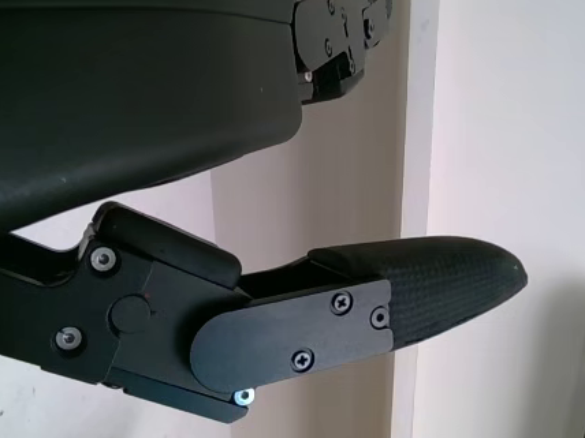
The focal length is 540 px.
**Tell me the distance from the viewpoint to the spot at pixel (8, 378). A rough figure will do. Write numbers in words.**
Twenty-two centimetres.

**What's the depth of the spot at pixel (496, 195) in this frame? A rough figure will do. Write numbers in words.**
Fifty-four centimetres.

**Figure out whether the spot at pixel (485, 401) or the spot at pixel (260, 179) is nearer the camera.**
The spot at pixel (260, 179).

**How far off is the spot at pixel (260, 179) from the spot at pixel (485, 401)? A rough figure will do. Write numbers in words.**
Thirty-six centimetres.

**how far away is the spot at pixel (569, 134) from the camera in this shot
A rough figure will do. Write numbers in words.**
Fifty-three centimetres.

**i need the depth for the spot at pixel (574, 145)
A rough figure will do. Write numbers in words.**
Fifty-three centimetres.

